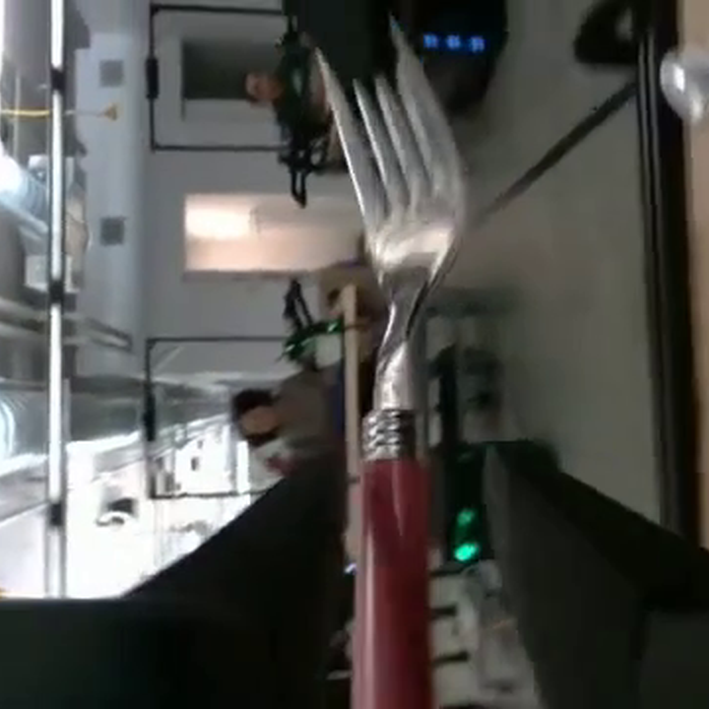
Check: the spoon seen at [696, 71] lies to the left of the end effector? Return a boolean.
False

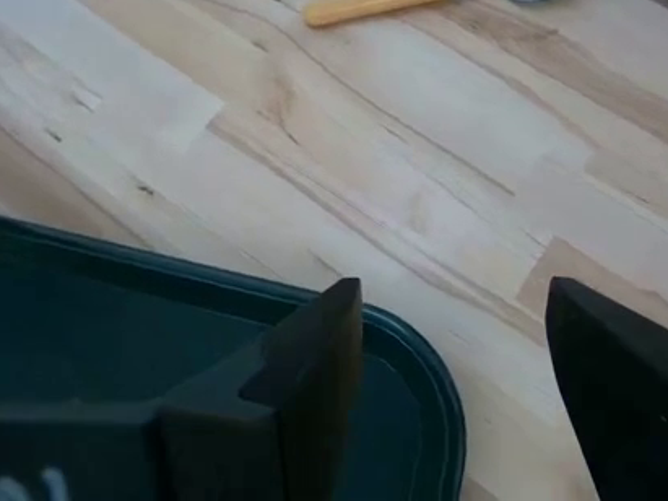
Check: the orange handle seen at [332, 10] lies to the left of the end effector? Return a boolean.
True

